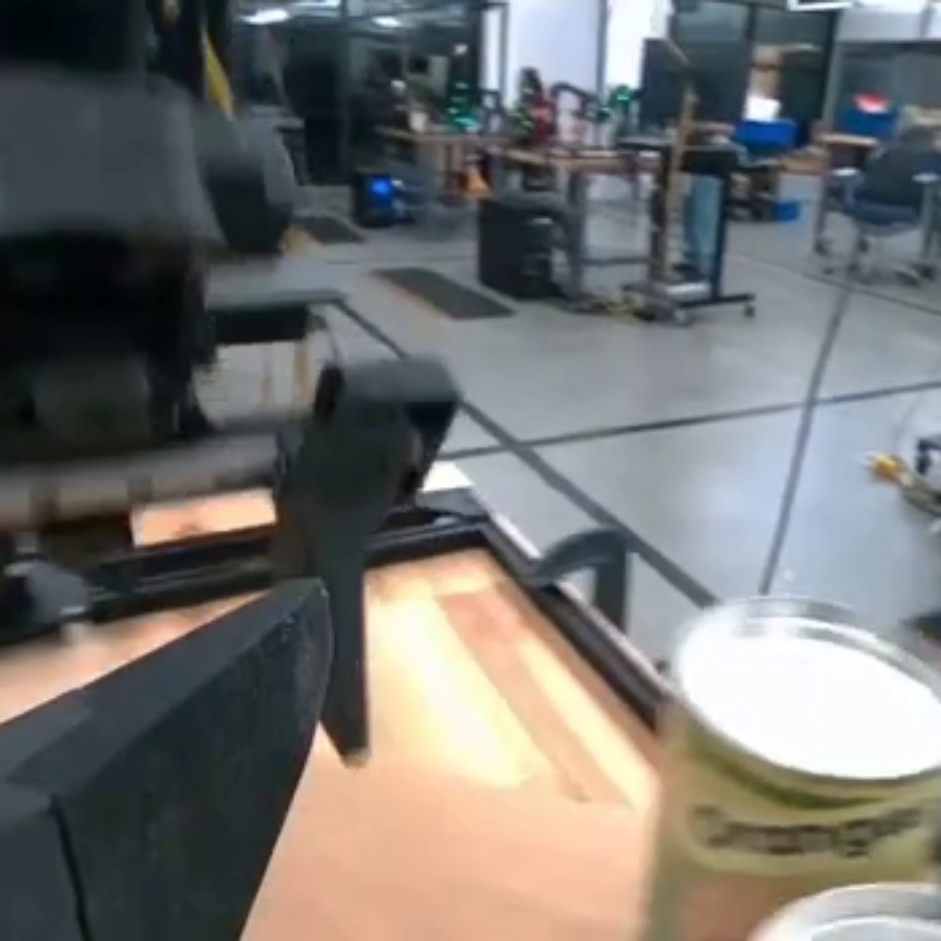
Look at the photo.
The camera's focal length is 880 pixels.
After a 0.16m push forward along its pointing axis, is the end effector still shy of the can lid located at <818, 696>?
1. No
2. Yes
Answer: 1.
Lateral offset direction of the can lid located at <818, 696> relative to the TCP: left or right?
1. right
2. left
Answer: 1.
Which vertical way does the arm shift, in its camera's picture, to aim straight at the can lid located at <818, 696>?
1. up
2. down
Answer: 2.
